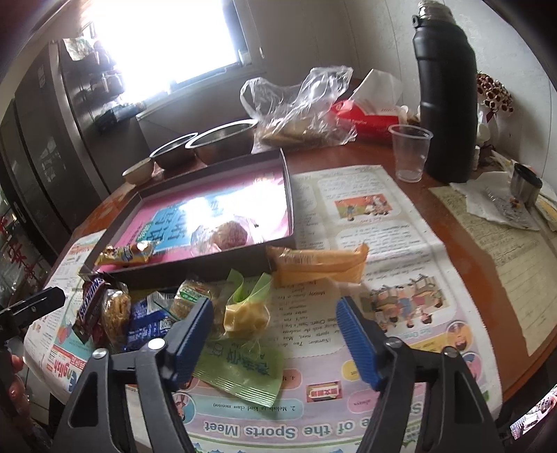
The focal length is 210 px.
Q: Find the distance between the surface at (190, 233) and the camera. Give it in cm.
A: 25.7 centimetres.
Q: Determine whether the surface at (136, 234) is positioned farther from the camera than the surface at (389, 196).
A: Yes.
Q: From the camera's point of view, is the surface at (226, 297) more than 8 centimetres away?
A: Yes.
Q: Quick sanity check: the surface at (280, 276) more than 40 centimetres out from the camera?
A: No.
Q: what is distance between the surface at (226, 297) and the surface at (280, 276)
Give it in cm.
A: 4.6 centimetres.
Q: How much more distant than the surface at (339, 418) is the surface at (314, 365) (cm)?
A: 3.1 centimetres.
Q: dist the surface at (190, 233) to the surface at (136, 234) (cm)?
A: 12.5 centimetres.
